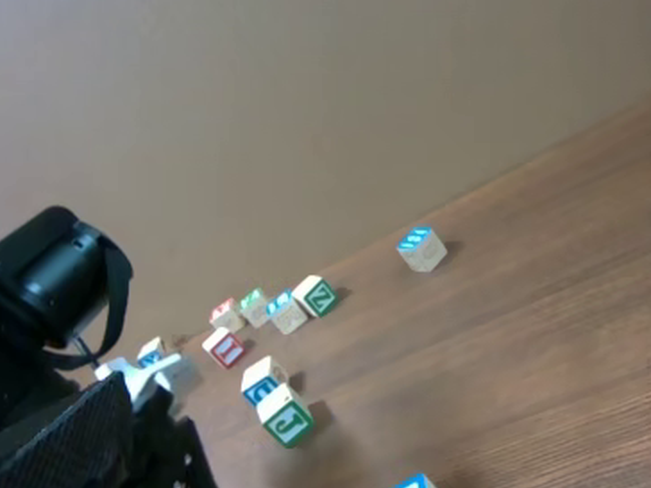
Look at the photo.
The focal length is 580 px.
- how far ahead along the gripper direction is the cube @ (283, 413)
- 25.8cm
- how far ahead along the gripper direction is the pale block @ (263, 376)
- 31.2cm
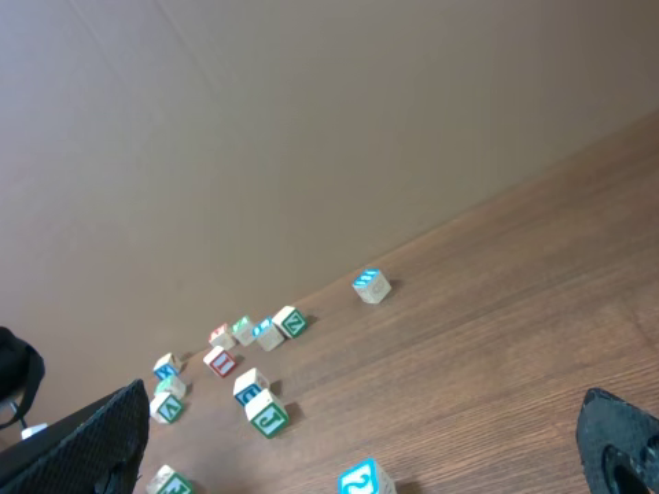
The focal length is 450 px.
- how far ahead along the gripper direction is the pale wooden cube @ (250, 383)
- 31.3cm
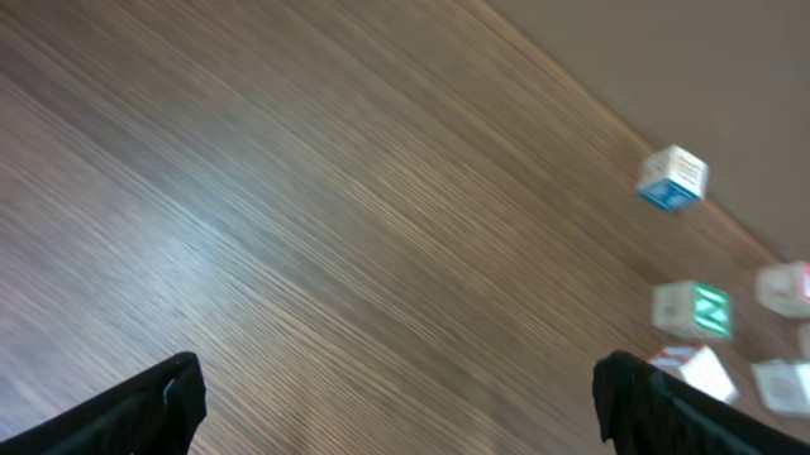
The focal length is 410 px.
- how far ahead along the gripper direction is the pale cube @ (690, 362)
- 11.6cm
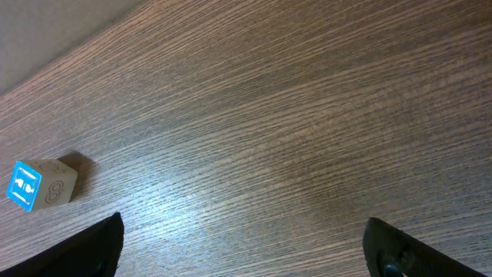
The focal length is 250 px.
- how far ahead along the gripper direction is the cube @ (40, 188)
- 7.3cm
